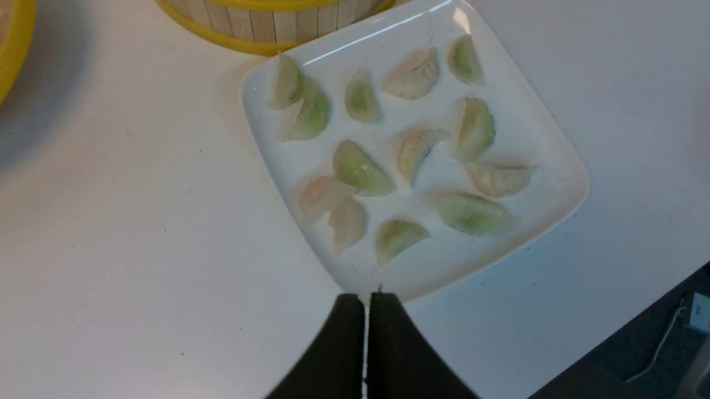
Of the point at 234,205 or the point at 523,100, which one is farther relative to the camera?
the point at 523,100

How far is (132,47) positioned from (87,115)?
71 millimetres

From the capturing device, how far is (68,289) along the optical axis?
0.363 meters

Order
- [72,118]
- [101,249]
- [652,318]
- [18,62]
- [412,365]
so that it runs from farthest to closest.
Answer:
[652,318], [72,118], [101,249], [18,62], [412,365]

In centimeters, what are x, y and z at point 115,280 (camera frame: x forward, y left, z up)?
(36.8, 17.7, -5.4)

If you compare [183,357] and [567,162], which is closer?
[183,357]

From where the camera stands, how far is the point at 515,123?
1.436 ft

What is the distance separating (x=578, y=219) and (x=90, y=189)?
0.393 meters

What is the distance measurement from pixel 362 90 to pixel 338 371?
0.362 metres

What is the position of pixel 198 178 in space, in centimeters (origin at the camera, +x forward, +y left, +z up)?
(39.8, 12.7, 2.2)

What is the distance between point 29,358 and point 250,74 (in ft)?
0.851

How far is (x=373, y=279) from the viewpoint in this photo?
0.382m

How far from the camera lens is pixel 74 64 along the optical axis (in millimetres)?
419

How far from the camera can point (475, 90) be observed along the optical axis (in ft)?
1.460

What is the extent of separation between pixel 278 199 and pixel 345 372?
32.6 cm

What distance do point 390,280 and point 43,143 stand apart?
11.52 inches

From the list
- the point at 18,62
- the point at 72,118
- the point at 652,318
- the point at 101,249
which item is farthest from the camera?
the point at 652,318

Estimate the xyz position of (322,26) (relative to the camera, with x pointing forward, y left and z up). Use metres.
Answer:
(0.422, 0.029, 0.151)

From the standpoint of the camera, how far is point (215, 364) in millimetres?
357

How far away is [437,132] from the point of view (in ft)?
1.355

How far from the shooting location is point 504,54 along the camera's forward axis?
0.446m

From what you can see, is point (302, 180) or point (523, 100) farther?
point (523, 100)

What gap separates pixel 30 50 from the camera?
420 mm
